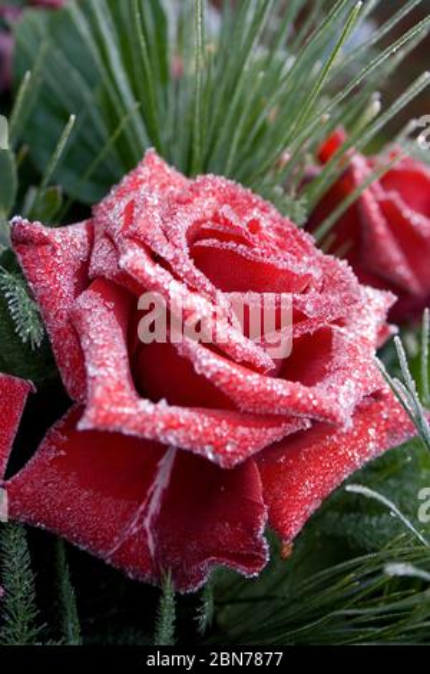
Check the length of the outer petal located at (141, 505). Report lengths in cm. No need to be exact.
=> 6 centimetres
